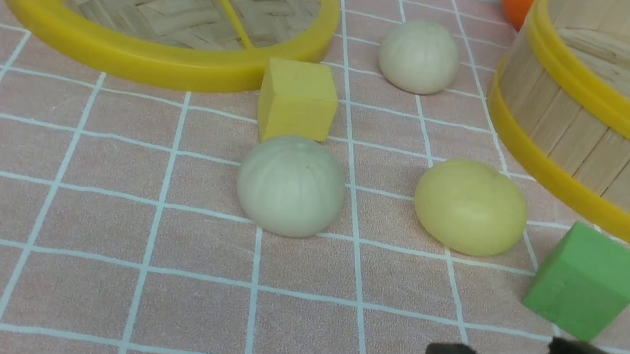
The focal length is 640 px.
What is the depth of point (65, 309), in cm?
25.5
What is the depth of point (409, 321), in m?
0.293
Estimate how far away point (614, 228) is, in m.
0.366
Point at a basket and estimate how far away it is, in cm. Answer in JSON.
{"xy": [600, 101], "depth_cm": 34.4}
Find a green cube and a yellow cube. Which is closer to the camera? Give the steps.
Green cube: at (581, 291), depth ≈ 29.2 cm
Yellow cube: at (297, 100), depth ≈ 33.3 cm
Compare the depths: 29.2 < 33.3
Answer: green cube
